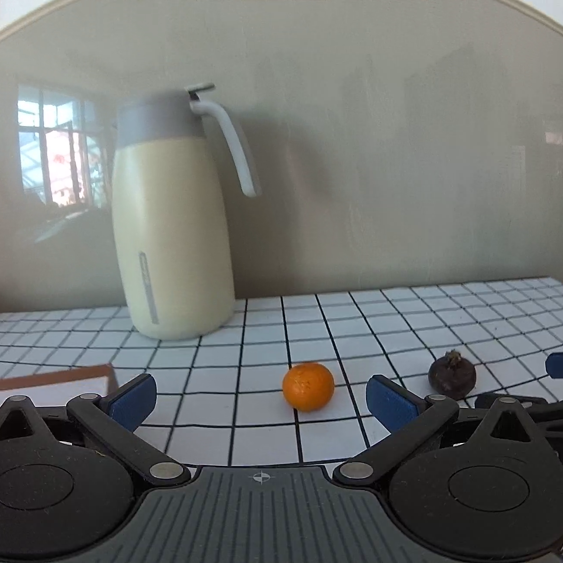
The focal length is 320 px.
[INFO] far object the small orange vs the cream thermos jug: the cream thermos jug
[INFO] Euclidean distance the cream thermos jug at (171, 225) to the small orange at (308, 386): 20.3cm
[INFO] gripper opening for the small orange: 4.0cm
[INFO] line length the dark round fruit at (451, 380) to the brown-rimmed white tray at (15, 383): 36.0cm
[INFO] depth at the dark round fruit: 22.0cm
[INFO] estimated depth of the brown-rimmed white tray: 20.9cm
